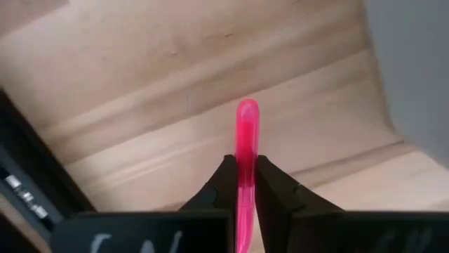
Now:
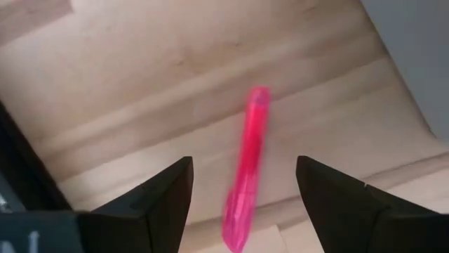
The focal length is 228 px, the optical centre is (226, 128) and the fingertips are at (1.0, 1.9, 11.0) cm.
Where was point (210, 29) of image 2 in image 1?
[202, 21]
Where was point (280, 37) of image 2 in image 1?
[270, 28]
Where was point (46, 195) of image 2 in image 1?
[55, 177]
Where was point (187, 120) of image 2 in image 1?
[182, 108]
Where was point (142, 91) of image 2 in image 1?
[138, 81]
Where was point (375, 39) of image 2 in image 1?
[361, 32]
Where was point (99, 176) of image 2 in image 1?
[103, 159]
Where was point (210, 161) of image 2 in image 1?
[206, 144]
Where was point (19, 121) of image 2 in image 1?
[22, 109]
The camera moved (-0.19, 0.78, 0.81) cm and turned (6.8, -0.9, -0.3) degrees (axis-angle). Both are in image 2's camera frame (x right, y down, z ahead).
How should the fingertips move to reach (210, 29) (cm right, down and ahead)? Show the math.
Match in image 1: (202, 21)
Lens distortion: small
Without the rotation = (202, 21) rotated by (-6.8, 0.9, 0.3) degrees = (207, 52)
Parallax in y = 52 - 29 = 23 px
Pixels from centre = 52 - 128 = -76 px
Depth = (focal length * move down - pixels from centre * move ahead) / parallax = (228 * 0.78 - (-76) * 0.81) / 23 = (177.84 - (-61.56)) / 23 = 239.4 / 23 = 10.4 cm
Right of the camera = (x - centre x) * depth / focal length = (210 - 226) * 10.4 / 228 = -0.7 cm
Down from the camera = (y - centre y) * depth / focal length = (29 - 128) * 10.4 / 228 = -4.5 cm
Offset = (right, down, depth) - fingertips = (-0.7, -4.5, 10.4) - (1.0, 1.9, 11.0) = (-1.7, -6.4, -0.6) cm
Between the fingers? no
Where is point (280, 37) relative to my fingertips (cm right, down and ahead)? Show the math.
Match in image 1: (270, 28)
Lens distortion: small
Without the rotation = (270, 28) rotated by (-6.8, 0.9, 0.3) degrees = (272, 59)
Parallax in y = 59 - 37 = 22 px
Pixels from centre = 59 - 128 = -69 px
Depth = (focal length * move down - pixels from centre * move ahead) / parallax = (228 * 0.78 - (-69) * 0.81) / 22 = (177.84 - (-55.89)) / 22 = 233.73 / 22 = 10.6 cm
Right of the camera = (x - centre x) * depth / focal length = (280 - 226) * 10.6 / 228 = 2.5 cm
Down from the camera = (y - centre y) * depth / focal length = (37 - 128) * 10.6 / 228 = -4.2 cm
Offset = (right, down, depth) - fingertips = (2.5, -4.2, 10.6) - (1.0, 1.9, 11.0) = (1.5, -6.1, -0.4) cm
Between the fingers? no
